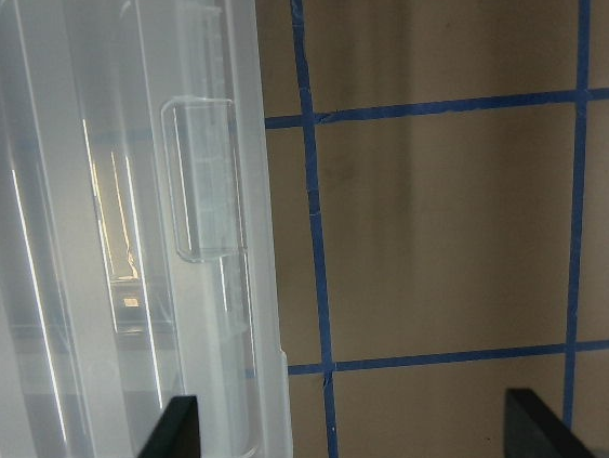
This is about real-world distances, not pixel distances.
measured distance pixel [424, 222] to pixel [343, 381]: 176 millimetres
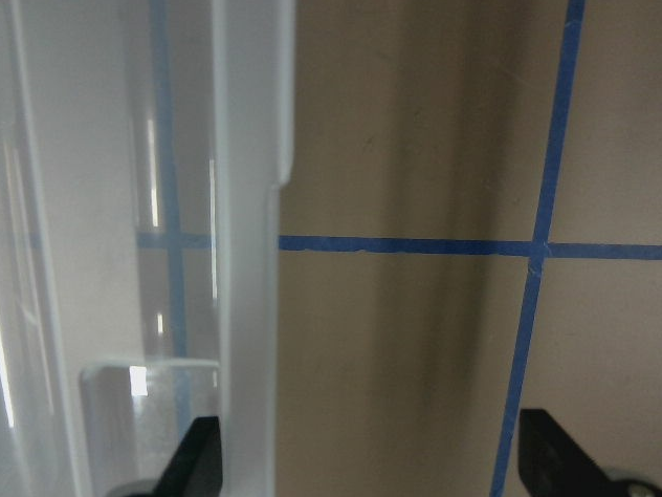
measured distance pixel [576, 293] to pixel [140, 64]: 311 millimetres
